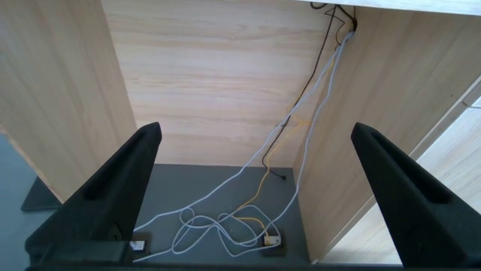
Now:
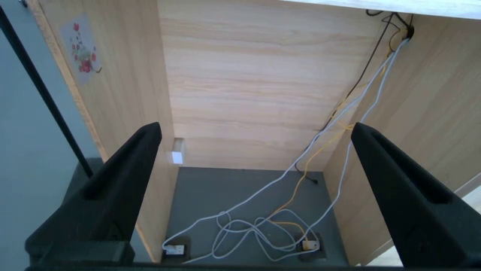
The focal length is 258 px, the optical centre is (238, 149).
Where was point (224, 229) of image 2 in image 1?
[186, 225]
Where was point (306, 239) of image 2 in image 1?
[266, 234]
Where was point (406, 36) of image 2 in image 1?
[353, 29]
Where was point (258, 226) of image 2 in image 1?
[220, 222]
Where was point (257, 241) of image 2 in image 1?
[218, 236]
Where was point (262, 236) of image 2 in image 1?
[224, 232]
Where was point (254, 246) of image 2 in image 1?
[215, 242]
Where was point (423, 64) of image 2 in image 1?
[363, 56]
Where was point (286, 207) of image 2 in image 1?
[251, 203]
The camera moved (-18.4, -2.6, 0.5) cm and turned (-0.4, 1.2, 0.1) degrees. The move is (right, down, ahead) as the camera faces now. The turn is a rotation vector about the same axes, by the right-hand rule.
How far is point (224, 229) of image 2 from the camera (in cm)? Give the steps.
Match in image 1: (186, 225)
Lens distortion: small
Without the rotation = (186, 225) rotated by (0.4, -1.2, -0.1) degrees = (181, 223)
Shift in x = 181 − 224 = -43 px
Pixels from centre = 181 − 238 = -57 px
Depth = (focal length × move right − pixels from centre × move ahead) / shift = (258 × (-18.4) − (-57) × 0.5) / (-43) = (-4747.2 − (-28.5)) / (-43) = -4718.7 / (-43) = 109.7 cm
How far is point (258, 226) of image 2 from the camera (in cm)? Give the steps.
Match in image 1: (220, 222)
Lens distortion: small
Without the rotation = (220, 222) rotated by (0.4, -1.2, -0.1) degrees = (215, 220)
Shift in x = 215 − 258 = -43 px
Pixels from centre = 215 − 238 = -23 px
Depth = (focal length × move right − pixels from centre × move ahead) / shift = (258 × (-18.4) − (-23) × 0.5) / (-43) = (-4747.2 − (-11.5)) / (-43) = -4735.7 / (-43) = 110.1 cm
